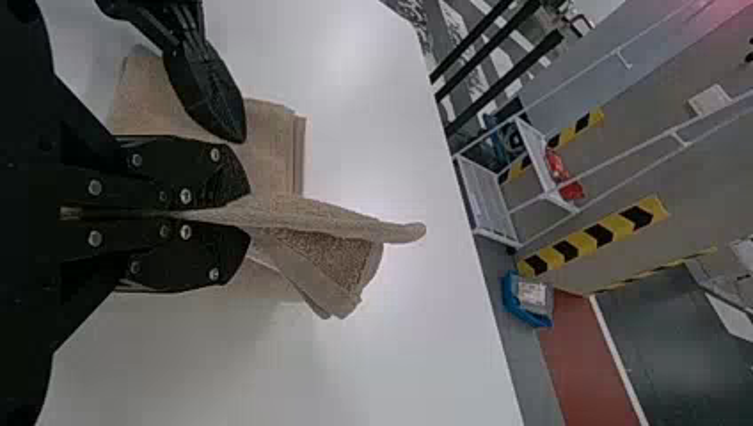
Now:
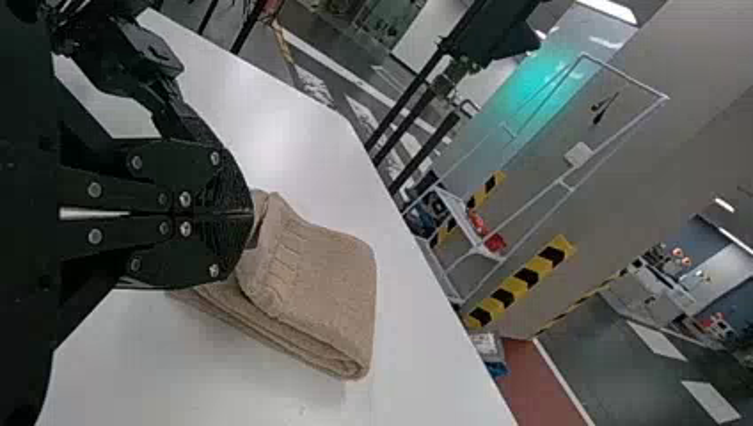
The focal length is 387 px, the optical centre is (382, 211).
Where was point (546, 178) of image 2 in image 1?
[656, 125]
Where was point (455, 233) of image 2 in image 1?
[528, 172]
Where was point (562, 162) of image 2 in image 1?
[683, 108]
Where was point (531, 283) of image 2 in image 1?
[603, 241]
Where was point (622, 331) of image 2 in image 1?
[697, 303]
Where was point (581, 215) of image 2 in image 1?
[688, 177]
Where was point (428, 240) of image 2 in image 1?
[498, 175]
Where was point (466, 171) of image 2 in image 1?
[559, 102]
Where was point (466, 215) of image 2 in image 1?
[544, 155]
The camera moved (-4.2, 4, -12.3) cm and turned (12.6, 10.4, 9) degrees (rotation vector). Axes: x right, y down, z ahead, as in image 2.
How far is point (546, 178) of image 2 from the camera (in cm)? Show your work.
Same point in image 1: (656, 125)
Lens distortion: small
Corrected for the turn = (656, 125) rotated by (-12.6, -10.4, -9) degrees = (547, 184)
Parallax in y = 184 - 178 = 6 px, too small to triangulate
Depth by eye: about 226.6 cm
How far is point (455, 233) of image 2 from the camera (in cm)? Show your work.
Same point in image 1: (528, 172)
Lens distortion: small
Corrected for the turn = (528, 172) rotated by (-12.6, -10.4, -9) degrees = (451, 241)
Parallax in y = 241 - 233 = 8 px, too small to triangulate
Depth by eye: about 263.4 cm
